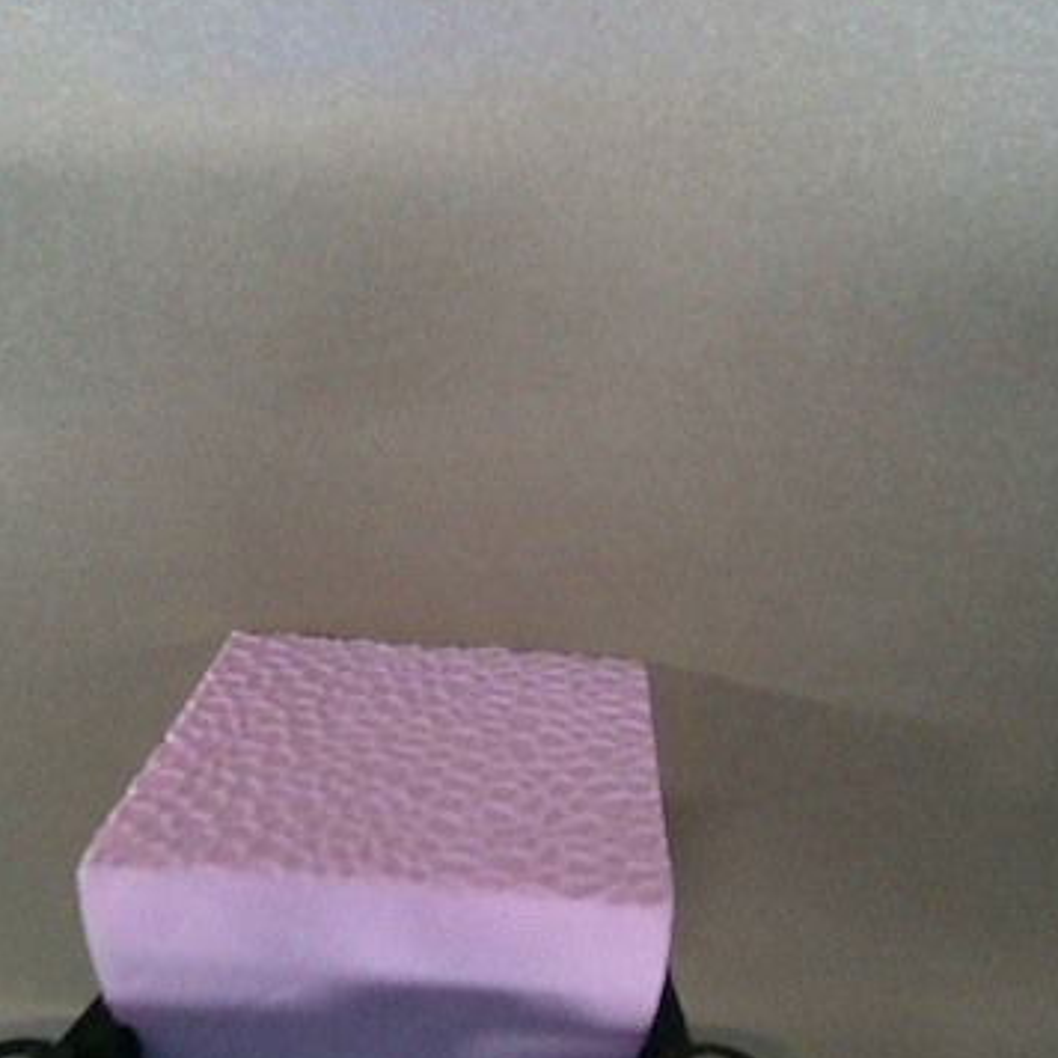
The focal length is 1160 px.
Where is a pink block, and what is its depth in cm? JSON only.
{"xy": [381, 896], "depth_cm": 11.2}
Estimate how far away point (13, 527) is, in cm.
16.1
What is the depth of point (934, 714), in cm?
16.0
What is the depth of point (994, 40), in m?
0.127
